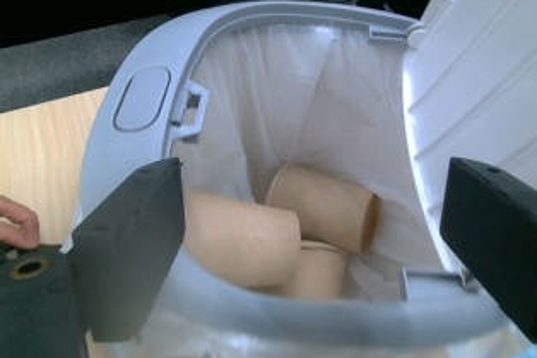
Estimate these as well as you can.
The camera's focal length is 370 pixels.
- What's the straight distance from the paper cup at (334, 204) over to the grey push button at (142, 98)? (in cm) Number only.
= 18.1
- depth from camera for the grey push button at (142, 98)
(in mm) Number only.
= 172
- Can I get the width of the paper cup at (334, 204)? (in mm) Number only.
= 55
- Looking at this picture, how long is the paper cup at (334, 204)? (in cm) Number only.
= 9.3
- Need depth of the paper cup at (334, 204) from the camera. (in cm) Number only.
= 30.1
